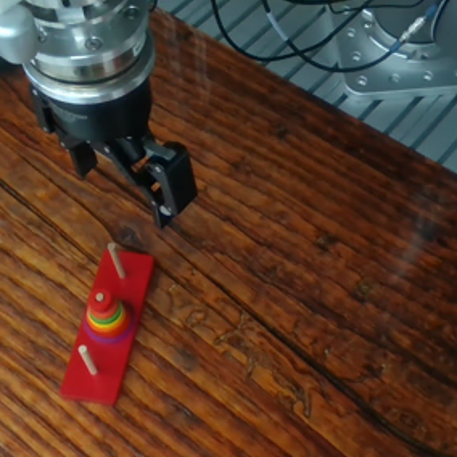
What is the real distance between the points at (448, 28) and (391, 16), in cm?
9.6
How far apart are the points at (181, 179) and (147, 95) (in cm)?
6.7
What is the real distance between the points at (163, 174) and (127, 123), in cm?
4.5
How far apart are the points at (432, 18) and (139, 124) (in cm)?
52.5
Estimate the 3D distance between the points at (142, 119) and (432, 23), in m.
0.524
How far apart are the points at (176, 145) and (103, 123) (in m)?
0.056
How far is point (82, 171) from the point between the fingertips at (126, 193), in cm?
4.4
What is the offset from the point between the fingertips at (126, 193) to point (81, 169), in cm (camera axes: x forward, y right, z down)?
0.2, -4.0, -2.1
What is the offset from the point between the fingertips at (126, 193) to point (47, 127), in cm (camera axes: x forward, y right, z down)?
-2.9, -6.0, -5.2
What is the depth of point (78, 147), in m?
0.630
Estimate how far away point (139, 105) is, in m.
0.525
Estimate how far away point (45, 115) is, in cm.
60.2
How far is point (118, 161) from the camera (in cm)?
56.5
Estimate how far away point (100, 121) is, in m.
0.514
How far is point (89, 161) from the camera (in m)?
0.654
